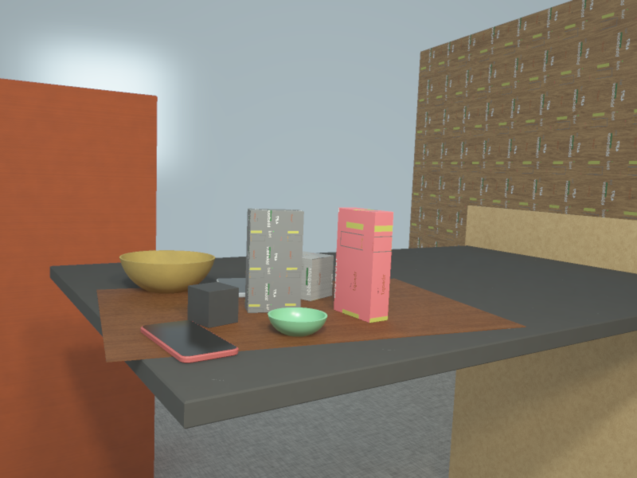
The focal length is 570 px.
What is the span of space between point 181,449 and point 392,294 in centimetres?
166.4

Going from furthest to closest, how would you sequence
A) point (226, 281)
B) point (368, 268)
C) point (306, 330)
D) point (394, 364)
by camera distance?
point (226, 281), point (368, 268), point (306, 330), point (394, 364)

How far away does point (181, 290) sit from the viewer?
3.364ft

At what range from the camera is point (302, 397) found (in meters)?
0.634

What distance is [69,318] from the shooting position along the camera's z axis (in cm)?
189.6

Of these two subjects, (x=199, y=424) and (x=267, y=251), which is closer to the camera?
(x=199, y=424)

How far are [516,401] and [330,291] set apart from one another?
1077mm

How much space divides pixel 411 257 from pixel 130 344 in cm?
103.5

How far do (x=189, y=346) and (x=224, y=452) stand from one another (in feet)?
6.079

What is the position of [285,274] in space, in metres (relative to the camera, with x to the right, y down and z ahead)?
(-0.053, 0.057, 0.918)

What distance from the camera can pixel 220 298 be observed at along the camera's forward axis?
0.824 meters

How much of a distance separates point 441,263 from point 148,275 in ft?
2.755

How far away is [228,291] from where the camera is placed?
833mm

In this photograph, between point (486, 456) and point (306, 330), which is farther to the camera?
point (486, 456)

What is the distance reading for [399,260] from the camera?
155.4 cm

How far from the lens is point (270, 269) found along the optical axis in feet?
2.987

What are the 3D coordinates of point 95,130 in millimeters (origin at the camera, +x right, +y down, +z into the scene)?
(-731, -357, 1872)

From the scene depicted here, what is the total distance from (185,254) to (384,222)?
0.455 meters

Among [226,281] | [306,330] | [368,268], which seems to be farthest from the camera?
[226,281]

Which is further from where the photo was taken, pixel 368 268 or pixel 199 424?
pixel 368 268

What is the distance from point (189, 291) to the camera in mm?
841

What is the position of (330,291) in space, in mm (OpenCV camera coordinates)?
(23, 99, 1061)

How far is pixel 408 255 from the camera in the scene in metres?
1.673
